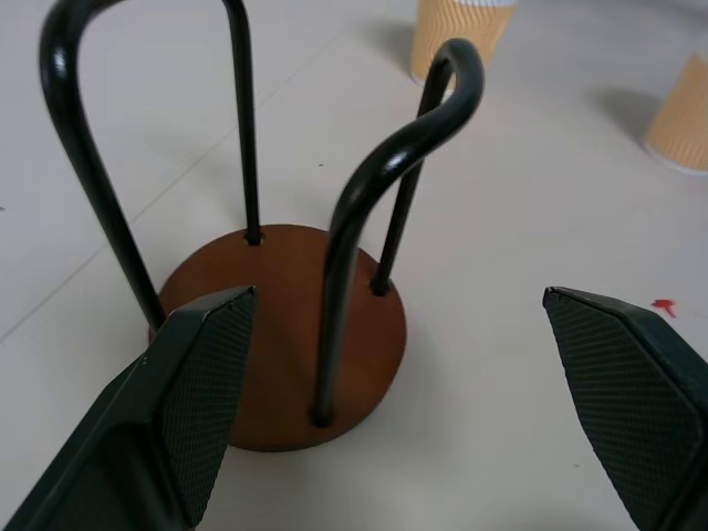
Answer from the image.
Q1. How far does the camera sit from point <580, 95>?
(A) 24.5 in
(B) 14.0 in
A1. (B) 14.0 in

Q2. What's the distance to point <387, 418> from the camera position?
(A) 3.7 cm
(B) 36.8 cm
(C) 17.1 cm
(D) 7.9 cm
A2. (C) 17.1 cm

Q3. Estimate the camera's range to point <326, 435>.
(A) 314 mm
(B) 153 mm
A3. (B) 153 mm

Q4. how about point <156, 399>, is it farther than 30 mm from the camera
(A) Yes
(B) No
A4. (A) Yes

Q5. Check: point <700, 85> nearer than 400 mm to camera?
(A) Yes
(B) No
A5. (A) Yes

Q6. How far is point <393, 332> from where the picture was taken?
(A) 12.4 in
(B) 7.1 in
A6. (B) 7.1 in

